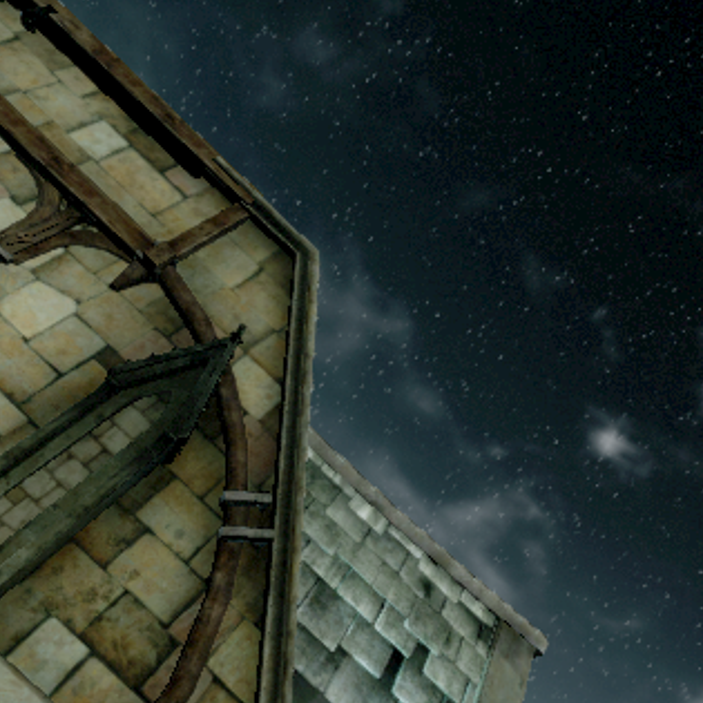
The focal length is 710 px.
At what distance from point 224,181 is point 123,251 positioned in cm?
184

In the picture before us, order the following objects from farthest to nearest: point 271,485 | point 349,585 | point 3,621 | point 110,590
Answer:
point 349,585 > point 271,485 > point 110,590 > point 3,621

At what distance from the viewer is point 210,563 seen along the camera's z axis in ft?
25.3

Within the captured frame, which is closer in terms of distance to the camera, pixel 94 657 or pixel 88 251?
pixel 94 657

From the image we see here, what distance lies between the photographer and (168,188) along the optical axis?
10.1 metres

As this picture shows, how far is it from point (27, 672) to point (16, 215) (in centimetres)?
504

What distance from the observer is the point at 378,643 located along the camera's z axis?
9.28 metres

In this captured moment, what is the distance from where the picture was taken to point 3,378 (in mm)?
7891

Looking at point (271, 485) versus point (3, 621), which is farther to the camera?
point (271, 485)

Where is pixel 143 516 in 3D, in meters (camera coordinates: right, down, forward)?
(-2.08, 1.70, 7.70)

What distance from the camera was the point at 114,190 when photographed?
9.68 m

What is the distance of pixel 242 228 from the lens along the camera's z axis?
1022cm

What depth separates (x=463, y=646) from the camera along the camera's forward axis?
10.1 metres

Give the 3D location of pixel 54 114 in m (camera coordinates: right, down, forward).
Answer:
(-3.77, -3.06, 9.92)

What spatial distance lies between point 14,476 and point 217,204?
4.72 m

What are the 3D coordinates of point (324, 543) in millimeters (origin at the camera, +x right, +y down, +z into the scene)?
(-327, 2648, 9961)

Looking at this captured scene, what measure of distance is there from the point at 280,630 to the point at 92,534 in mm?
2076

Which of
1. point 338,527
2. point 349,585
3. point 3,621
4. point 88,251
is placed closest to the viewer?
point 3,621

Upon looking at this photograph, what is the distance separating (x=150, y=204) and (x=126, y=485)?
404cm

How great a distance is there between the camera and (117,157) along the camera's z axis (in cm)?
997

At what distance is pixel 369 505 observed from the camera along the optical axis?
11.1 metres

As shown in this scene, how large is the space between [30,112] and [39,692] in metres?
6.95

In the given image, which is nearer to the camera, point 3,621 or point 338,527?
point 3,621
